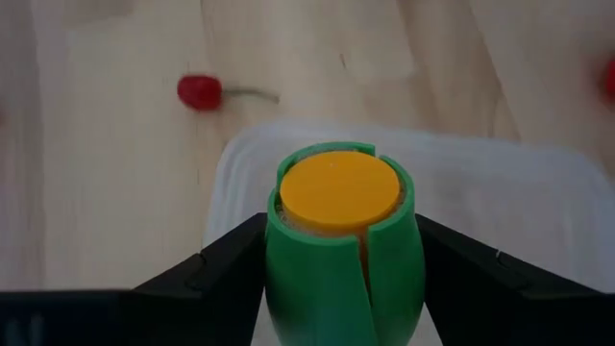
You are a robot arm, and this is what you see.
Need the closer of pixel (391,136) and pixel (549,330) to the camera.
pixel (549,330)

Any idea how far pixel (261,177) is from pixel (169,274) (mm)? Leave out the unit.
128

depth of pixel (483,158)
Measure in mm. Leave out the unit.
193

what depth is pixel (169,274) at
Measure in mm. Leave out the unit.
65

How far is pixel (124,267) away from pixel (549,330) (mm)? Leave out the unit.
199

